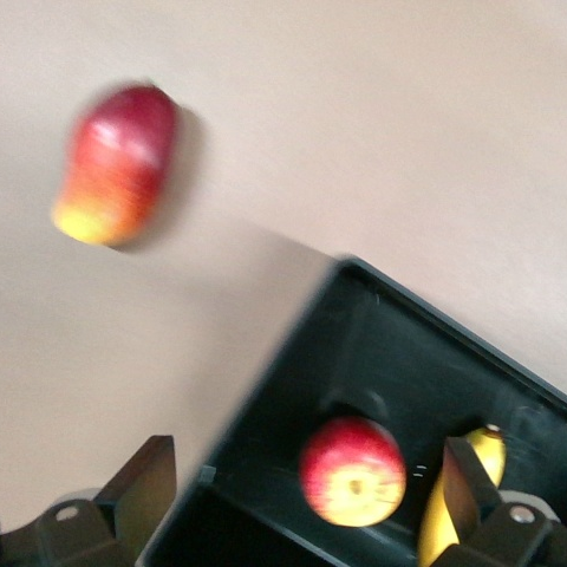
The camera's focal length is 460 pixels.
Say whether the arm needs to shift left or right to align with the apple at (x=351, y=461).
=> right
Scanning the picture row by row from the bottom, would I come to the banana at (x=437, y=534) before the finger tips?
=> yes
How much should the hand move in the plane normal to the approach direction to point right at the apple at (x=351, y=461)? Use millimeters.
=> right 19 mm; down 66 mm
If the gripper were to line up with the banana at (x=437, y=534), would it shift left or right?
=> right
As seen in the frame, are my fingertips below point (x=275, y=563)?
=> no
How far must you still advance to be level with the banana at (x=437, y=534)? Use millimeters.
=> roughly 155 mm
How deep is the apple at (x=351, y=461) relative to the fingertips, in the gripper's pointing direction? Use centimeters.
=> roughly 13.7 cm
